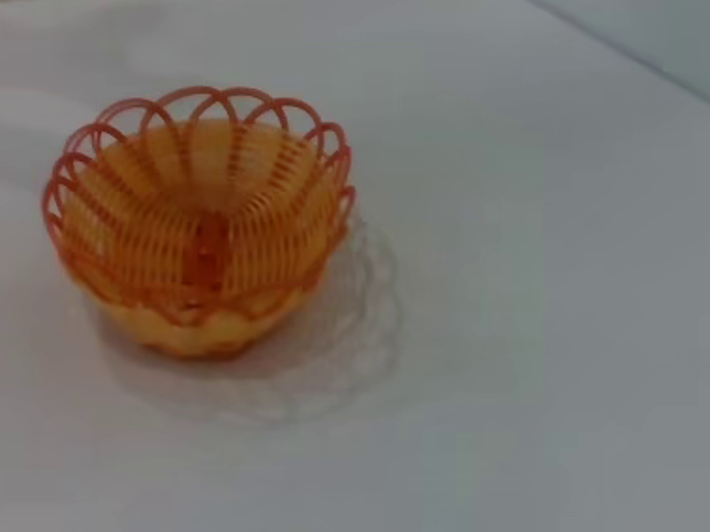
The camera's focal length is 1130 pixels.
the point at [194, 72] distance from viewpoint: 66.9 centimeters
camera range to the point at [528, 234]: 51.0 centimeters
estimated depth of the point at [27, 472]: 36.7 centimeters
